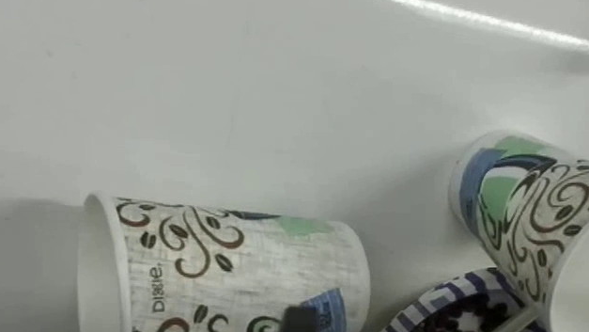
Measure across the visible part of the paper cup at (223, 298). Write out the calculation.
Real span ≈ 13.6 cm
Opposite edges: (79, 298), (368, 298)
Span in pixels = 368 − 79 = 289 px
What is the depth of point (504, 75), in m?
0.356
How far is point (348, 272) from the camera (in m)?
0.311
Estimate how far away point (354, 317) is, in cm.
31.7
